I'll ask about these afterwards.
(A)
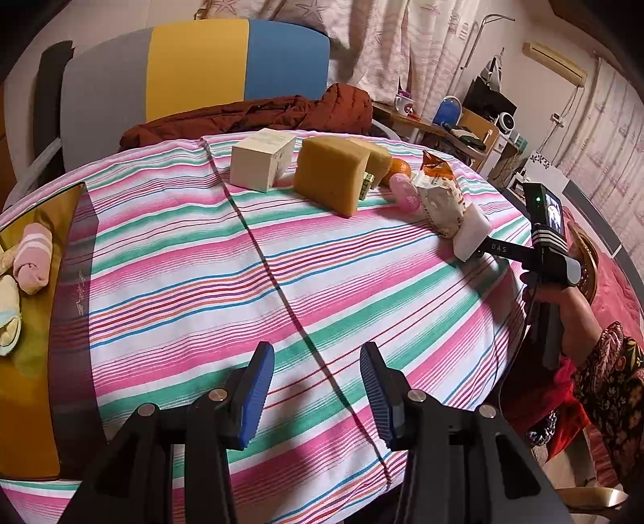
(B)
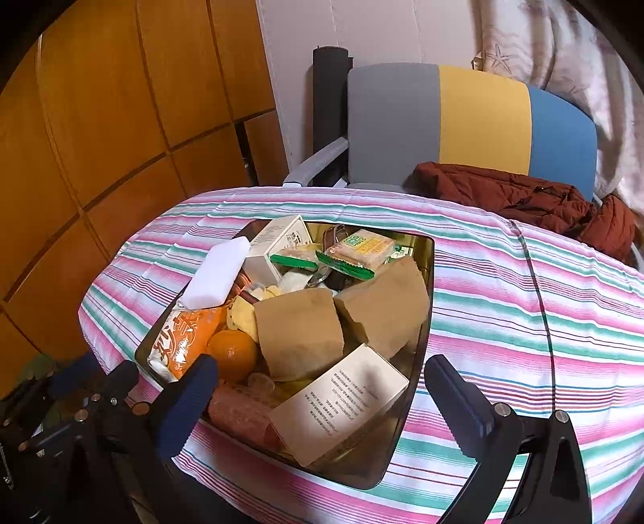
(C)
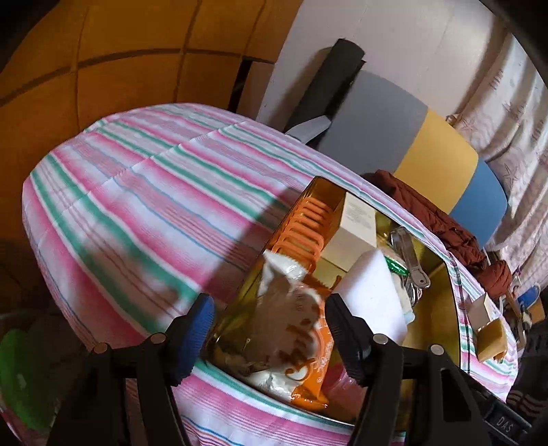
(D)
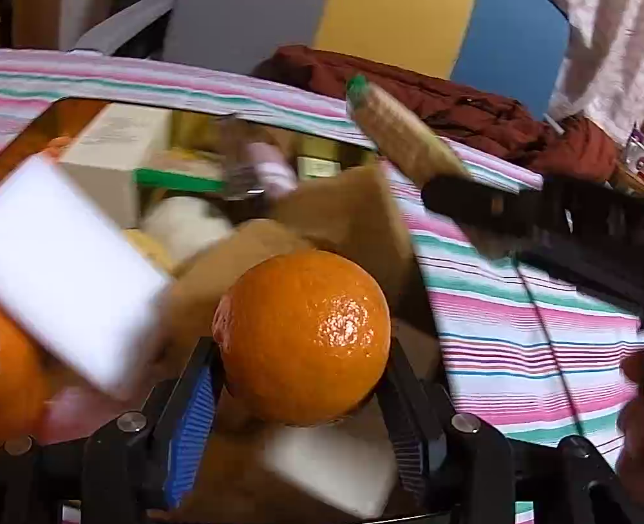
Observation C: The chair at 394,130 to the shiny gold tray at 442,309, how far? ~82.9 cm
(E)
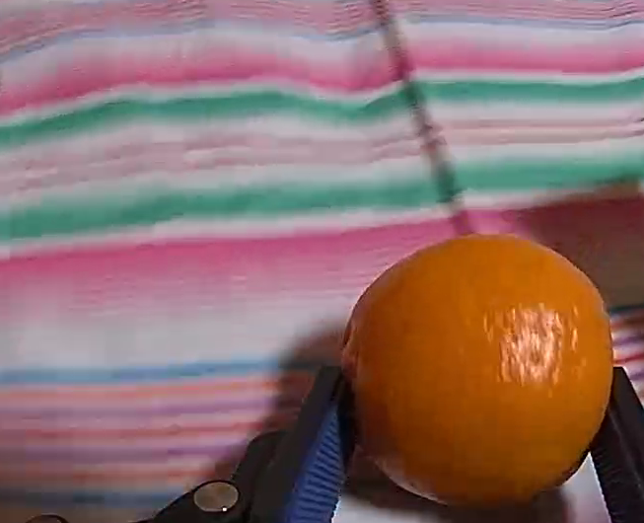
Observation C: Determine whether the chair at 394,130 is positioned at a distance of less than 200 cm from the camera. yes
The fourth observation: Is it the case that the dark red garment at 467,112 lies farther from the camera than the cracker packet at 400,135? yes
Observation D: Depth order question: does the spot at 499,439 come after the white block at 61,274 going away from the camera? no
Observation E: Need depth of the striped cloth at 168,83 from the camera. ~20.4 cm
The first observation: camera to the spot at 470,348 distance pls ~19.4 cm
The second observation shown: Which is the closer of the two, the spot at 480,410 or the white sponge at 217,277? the spot at 480,410
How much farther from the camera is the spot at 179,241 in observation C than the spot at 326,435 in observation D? 6.7 cm
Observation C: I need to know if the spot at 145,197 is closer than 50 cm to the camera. yes
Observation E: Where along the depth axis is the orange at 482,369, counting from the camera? ~9.1 cm
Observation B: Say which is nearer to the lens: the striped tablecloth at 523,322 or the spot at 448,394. the spot at 448,394
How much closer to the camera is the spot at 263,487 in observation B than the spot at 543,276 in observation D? 21.0 cm
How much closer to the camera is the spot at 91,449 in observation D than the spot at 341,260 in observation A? 16.0 cm
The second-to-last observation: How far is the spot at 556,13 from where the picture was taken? ~85.6 cm
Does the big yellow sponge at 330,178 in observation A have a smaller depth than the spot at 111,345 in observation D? no
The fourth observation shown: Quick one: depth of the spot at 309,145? ~30.3 cm
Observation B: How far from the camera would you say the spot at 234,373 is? ~20.6 cm
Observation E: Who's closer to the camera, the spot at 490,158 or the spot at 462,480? the spot at 462,480
